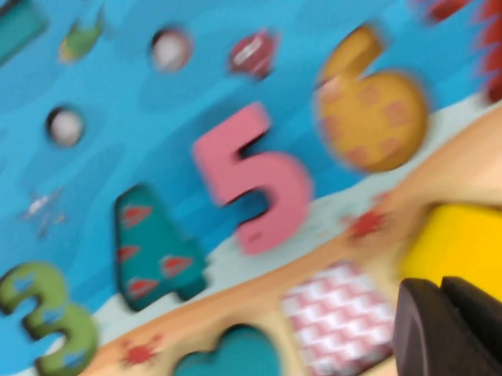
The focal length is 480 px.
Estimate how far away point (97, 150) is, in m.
0.16
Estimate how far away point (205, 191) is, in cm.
15.9
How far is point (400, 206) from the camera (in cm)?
15.5
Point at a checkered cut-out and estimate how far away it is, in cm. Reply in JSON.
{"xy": [342, 319], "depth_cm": 16.1}
